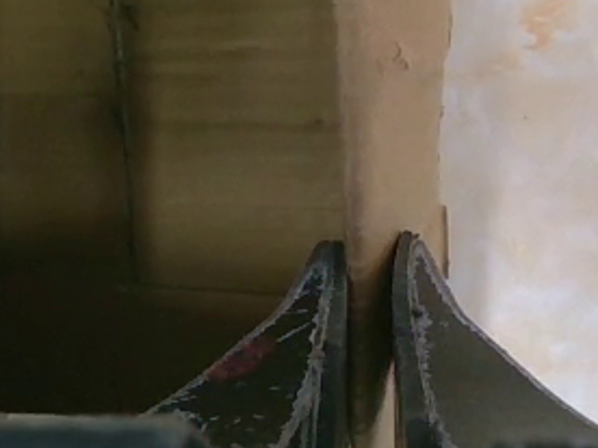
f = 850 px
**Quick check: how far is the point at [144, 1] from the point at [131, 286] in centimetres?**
Just about 6.5 centimetres.

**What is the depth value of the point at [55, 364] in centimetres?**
That's 21.2 centimetres.

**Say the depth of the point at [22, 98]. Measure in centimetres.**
Depth: 19.8 centimetres.

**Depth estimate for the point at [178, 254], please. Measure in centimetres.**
That's 19.9 centimetres.

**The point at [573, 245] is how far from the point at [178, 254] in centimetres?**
Best guess: 10.2 centimetres.

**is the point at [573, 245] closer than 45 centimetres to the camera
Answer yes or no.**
yes

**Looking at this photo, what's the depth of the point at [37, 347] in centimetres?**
Looks like 21.2 centimetres.

